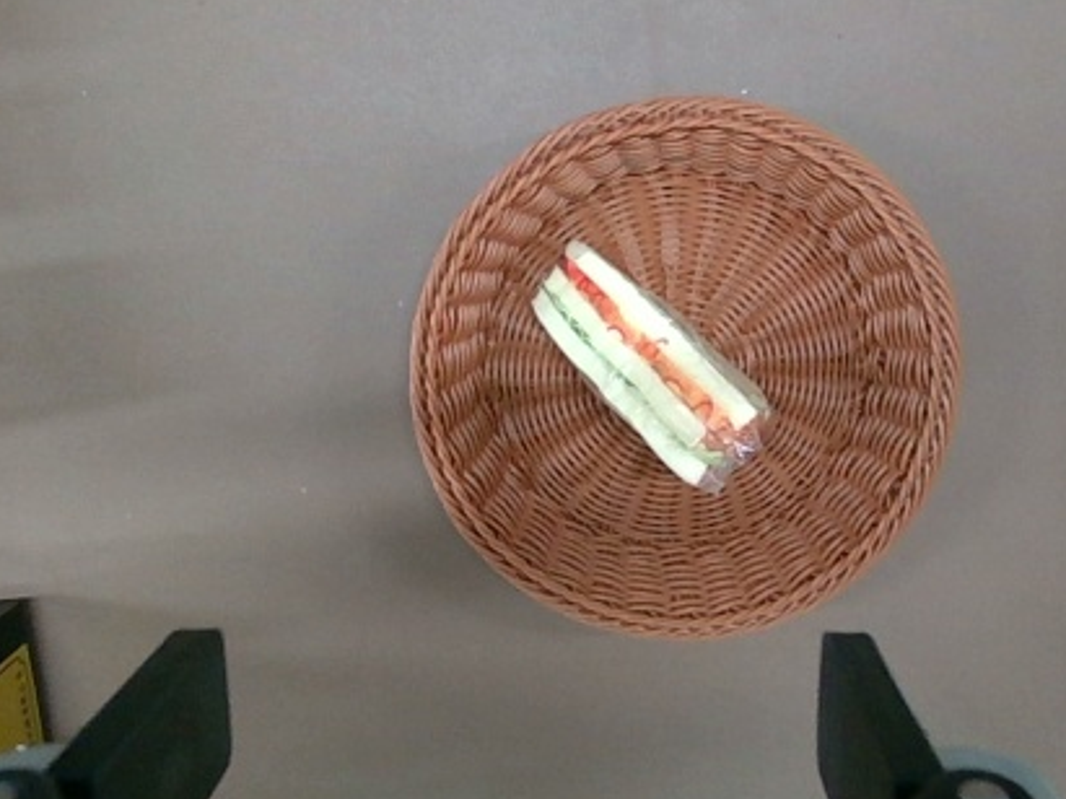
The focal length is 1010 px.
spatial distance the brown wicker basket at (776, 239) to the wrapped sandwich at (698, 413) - 14.2 centimeters
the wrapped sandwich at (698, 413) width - 5.4 centimeters
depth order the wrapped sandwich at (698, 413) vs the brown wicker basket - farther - The brown wicker basket
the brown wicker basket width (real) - 28.9 centimeters
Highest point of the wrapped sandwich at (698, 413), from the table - 13.1 centimeters
